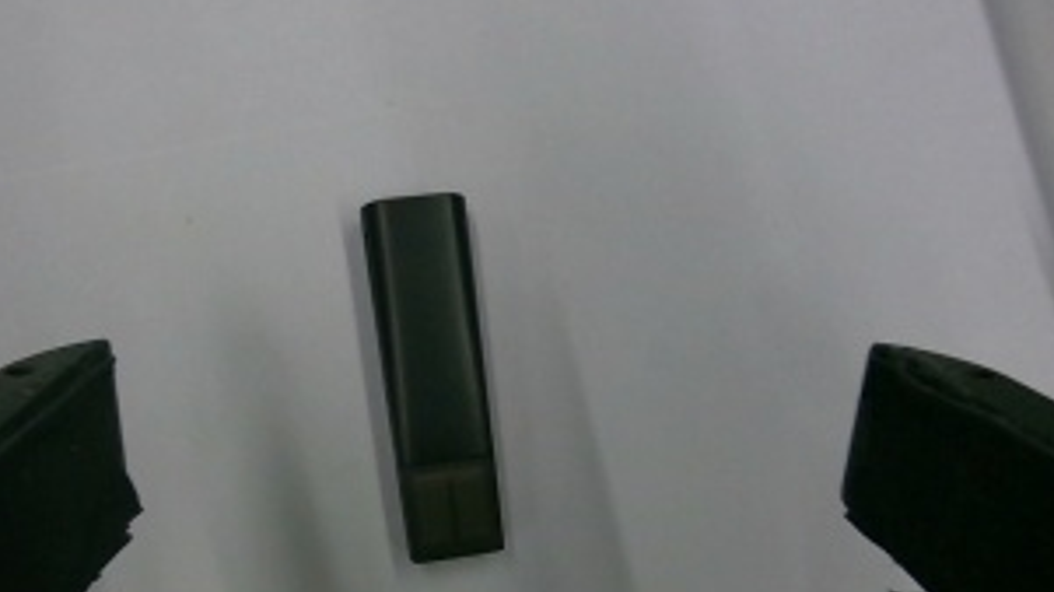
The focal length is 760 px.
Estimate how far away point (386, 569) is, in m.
0.133
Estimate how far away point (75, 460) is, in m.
0.077
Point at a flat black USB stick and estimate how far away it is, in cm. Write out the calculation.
Location: (432, 376)
Endpoints: (411, 199), (460, 556)
Apparent size = √((460 − 411)² + (556 − 199)²) = 360 px
True size ≈ 6.2 cm
Distance from the camera = focal length × true size ÷ apparent size = 760 × 6.2 ÷ 360 = 13.1 cm
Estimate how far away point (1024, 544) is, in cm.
7.0
